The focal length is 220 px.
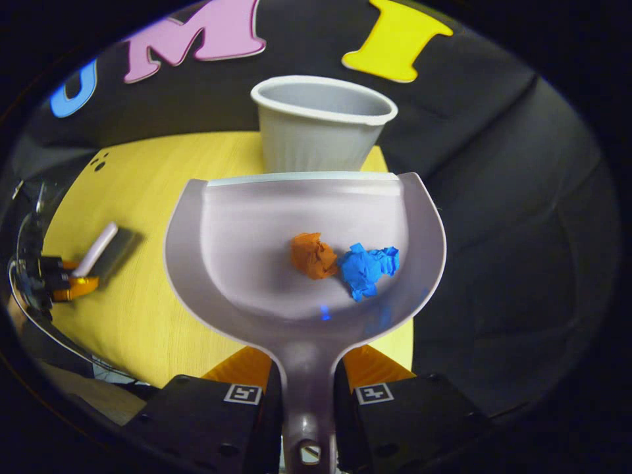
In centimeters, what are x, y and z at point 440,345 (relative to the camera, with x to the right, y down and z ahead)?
(33.1, 31.7, 40.9)

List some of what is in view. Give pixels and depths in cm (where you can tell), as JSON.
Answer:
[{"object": "broom", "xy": [98, 249]}, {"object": "orange paper ball", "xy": [312, 255], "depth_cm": 15.7}, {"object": "pale dustpan", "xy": [253, 263], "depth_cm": 15.8}, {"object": "white ribbed garbage bin", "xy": [320, 131]}, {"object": "blue paper ball", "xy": [367, 268], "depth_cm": 14.6}]

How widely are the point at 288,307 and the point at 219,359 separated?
0.752 feet

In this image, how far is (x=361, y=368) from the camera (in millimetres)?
85

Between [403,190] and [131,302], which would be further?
[131,302]

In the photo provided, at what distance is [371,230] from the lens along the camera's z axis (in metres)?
0.167

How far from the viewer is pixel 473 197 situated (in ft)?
1.079

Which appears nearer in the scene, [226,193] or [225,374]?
[225,374]

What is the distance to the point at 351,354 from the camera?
0.101 m

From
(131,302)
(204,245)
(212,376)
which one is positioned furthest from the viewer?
(131,302)

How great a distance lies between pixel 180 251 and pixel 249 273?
56 millimetres

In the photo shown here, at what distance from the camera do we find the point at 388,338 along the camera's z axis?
313 millimetres

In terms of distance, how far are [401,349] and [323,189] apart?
338 mm

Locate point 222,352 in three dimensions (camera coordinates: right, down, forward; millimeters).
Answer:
(-143, 203, 258)

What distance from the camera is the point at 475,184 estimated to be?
318 millimetres

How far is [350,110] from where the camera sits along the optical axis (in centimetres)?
31.5

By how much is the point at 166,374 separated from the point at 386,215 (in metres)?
0.418

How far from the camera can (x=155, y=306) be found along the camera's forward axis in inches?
10.53
